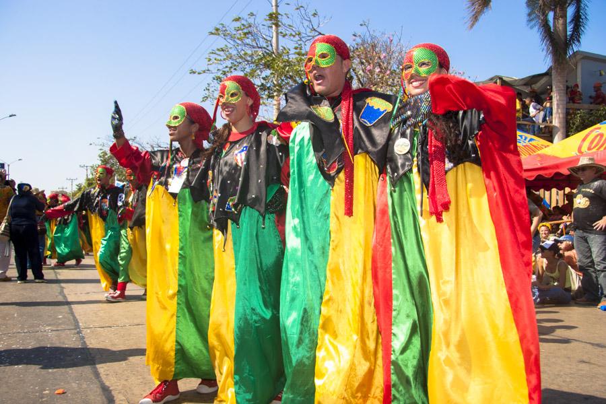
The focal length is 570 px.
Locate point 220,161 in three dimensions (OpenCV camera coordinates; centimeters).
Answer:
(-54, -26, 376)

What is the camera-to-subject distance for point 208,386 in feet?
13.2

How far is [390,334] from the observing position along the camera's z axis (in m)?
2.76

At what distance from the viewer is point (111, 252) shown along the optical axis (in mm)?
9023

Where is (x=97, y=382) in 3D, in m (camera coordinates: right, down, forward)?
(-1.56, 1.38, 4.33)

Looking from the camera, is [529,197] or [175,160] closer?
[175,160]

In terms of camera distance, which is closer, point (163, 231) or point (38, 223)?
point (163, 231)

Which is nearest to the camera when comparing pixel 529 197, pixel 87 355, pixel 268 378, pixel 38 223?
pixel 268 378

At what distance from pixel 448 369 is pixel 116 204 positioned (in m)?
7.98

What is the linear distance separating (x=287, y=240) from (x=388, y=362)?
0.85 metres

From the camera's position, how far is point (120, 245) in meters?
8.95

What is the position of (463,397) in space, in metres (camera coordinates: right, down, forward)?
(0.70, 0.86, 2.49)

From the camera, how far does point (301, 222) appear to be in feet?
10.1

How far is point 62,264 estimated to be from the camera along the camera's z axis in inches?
625

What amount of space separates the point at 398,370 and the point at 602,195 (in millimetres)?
6203

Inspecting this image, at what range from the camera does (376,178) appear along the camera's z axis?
3076mm

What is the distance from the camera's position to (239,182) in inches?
140

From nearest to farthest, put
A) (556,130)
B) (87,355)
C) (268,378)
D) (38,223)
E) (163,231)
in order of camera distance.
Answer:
1. (268,378)
2. (163,231)
3. (87,355)
4. (38,223)
5. (556,130)

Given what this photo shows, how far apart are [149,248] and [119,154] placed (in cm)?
84

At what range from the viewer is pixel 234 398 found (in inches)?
127

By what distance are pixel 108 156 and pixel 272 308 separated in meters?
42.5

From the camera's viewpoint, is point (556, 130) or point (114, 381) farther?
point (556, 130)

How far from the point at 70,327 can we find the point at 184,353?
329 cm
